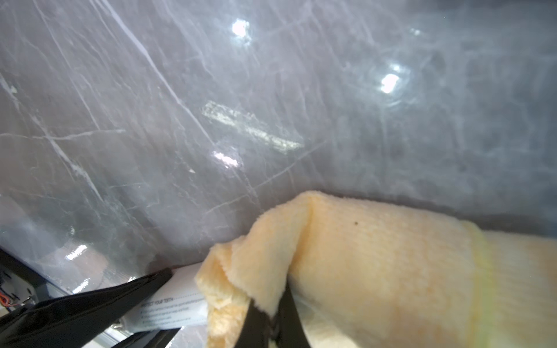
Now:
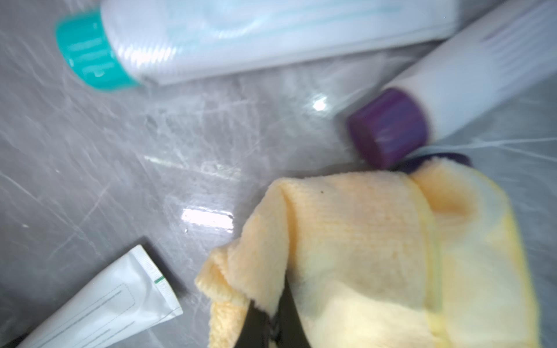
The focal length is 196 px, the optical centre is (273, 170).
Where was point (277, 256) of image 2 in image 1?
moved
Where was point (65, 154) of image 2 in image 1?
[269, 91]
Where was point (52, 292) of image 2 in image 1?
[199, 245]
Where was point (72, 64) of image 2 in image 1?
out of view
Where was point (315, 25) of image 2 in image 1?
out of view
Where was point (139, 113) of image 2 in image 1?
[420, 43]
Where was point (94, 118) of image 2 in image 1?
[336, 42]
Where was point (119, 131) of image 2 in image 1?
[368, 69]
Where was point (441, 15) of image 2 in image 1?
out of view
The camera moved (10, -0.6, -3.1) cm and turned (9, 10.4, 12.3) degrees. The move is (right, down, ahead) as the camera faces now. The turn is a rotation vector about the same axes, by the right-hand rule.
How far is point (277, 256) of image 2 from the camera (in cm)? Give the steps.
In image 1: it moved, so can't triangulate
Depth by eye ≈ 7.6 cm
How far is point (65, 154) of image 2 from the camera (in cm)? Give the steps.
In image 1: (269, 91)
Lens distortion: small, but non-square pixels can throw off triangulation
Depth by eye ≈ 11.4 cm
